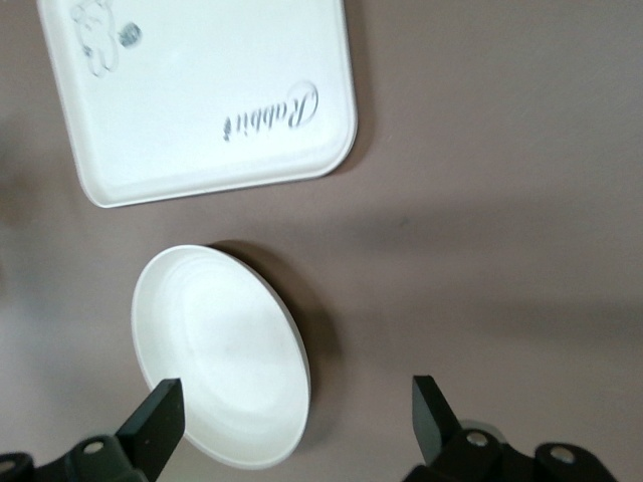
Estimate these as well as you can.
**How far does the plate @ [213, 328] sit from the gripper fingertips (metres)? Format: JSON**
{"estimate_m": 0.216}

